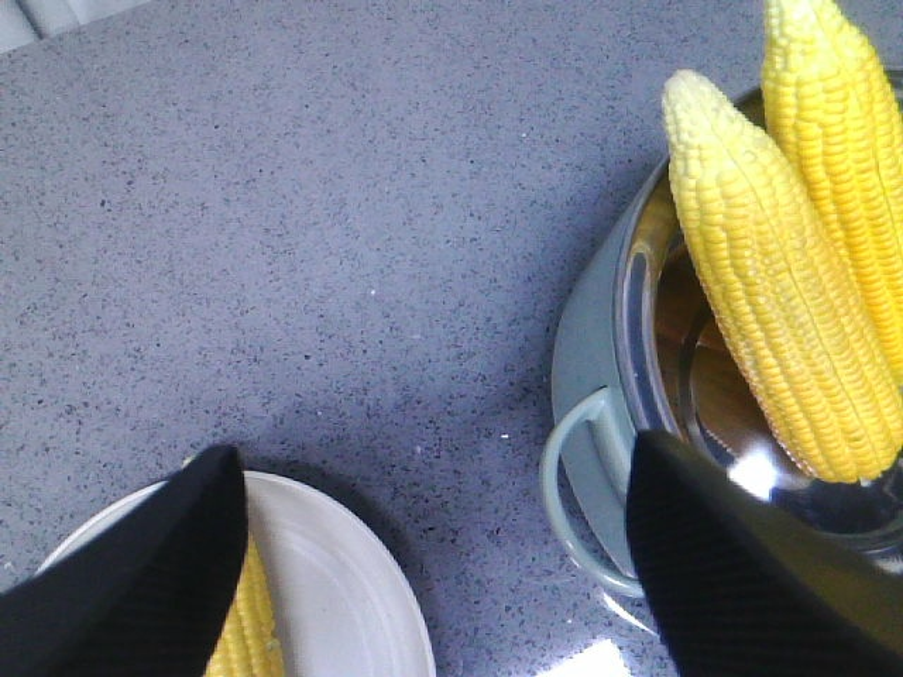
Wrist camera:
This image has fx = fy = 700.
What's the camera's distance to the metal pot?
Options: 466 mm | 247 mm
247 mm
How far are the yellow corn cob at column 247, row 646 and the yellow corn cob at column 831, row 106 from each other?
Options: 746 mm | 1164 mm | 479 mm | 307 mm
307 mm
